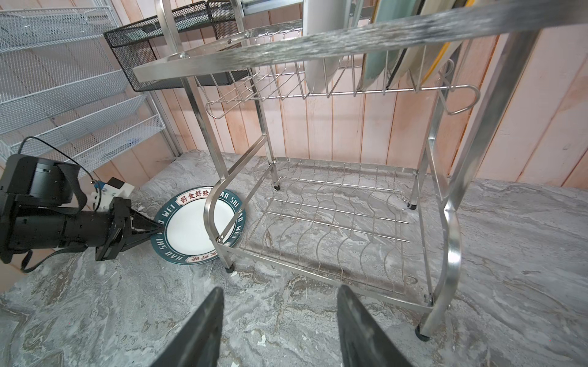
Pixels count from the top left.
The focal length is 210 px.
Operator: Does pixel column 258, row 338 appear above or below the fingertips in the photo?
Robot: below
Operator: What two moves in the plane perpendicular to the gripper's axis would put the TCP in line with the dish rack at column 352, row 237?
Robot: 13.7 cm right; 18.8 cm down
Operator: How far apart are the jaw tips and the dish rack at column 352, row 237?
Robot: about 34.5 cm
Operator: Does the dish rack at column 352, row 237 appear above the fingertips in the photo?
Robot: yes
